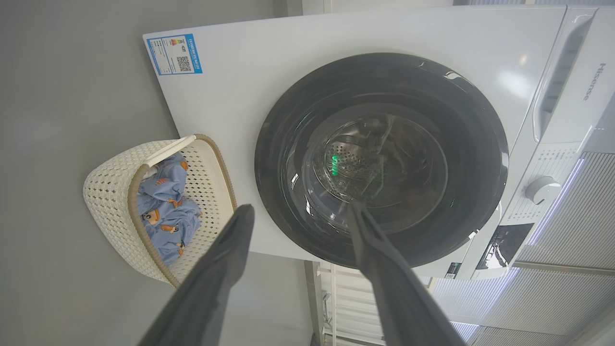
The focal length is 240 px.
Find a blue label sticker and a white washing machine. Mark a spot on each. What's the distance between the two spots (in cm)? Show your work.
Blue label sticker: at (174, 52), depth ≈ 44.2 cm
White washing machine: at (419, 112), depth ≈ 39.6 cm
Difference across the image ≈ 45.4 cm
Depth difference = 44.2 - 39.6 = 4.6 cm
Distance = √(difference across the image² + depth difference²) = √(45.4² + 4.6²) = 45.6 cm
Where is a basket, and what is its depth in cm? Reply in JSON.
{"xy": [114, 180], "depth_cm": 36.0}
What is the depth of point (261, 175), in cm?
50.7
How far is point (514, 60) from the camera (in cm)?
32.8
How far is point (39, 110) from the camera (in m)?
0.317
